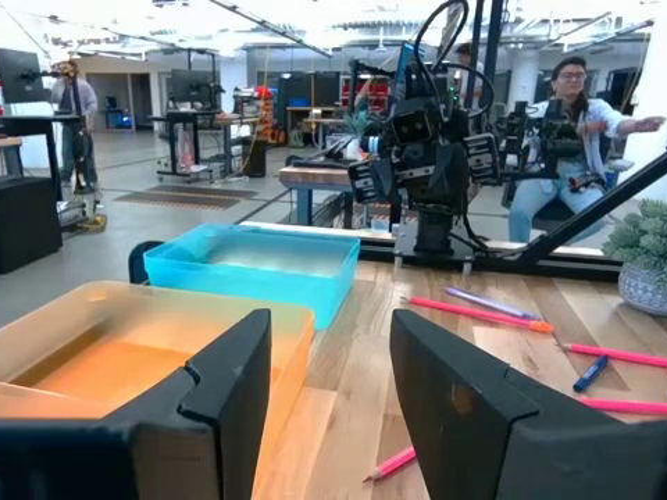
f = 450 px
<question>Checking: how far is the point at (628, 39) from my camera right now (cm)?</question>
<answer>407.3 centimeters</answer>
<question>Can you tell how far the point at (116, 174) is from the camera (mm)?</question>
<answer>4785 millimeters</answer>
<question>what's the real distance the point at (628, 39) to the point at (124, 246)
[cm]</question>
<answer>455.7 centimeters</answer>
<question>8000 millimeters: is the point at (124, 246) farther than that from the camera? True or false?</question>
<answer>False</answer>
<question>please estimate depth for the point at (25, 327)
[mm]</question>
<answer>388 millimeters</answer>
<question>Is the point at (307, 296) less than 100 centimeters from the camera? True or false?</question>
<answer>True</answer>
